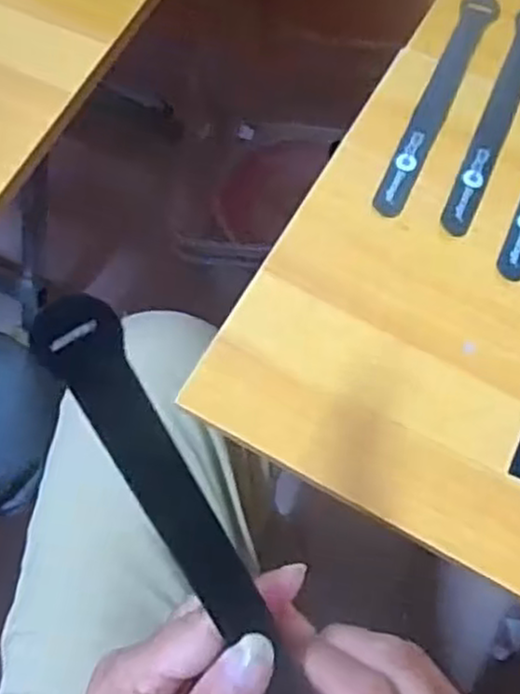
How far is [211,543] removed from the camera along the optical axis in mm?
282

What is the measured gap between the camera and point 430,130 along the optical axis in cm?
48.7

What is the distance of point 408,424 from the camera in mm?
411

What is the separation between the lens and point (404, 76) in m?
0.510

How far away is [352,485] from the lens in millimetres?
402

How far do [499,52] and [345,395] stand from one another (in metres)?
0.281

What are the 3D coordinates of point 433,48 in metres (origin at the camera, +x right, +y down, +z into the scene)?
(0.124, -0.212, 0.519)

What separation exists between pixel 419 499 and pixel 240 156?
0.665 m

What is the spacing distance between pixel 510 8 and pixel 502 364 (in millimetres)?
277

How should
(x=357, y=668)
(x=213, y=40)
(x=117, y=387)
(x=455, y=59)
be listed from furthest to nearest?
1. (x=213, y=40)
2. (x=455, y=59)
3. (x=357, y=668)
4. (x=117, y=387)

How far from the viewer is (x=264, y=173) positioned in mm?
974

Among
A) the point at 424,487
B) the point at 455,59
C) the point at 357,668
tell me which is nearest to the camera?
the point at 357,668

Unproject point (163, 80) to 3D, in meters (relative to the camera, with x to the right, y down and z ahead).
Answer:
(-0.117, -0.326, 0.904)

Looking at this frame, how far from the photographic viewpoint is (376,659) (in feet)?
0.974

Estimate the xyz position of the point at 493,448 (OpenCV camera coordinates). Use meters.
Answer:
(0.130, 0.055, 0.409)

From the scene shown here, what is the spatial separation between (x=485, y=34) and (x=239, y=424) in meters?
0.334

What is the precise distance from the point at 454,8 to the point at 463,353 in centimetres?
27.0

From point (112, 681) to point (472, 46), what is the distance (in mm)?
458

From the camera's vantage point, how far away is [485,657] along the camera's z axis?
2.580 ft

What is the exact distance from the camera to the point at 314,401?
0.418 meters

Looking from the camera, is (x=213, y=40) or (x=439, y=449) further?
(x=213, y=40)

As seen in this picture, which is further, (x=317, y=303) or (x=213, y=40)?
(x=213, y=40)

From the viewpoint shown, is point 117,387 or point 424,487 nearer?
point 117,387
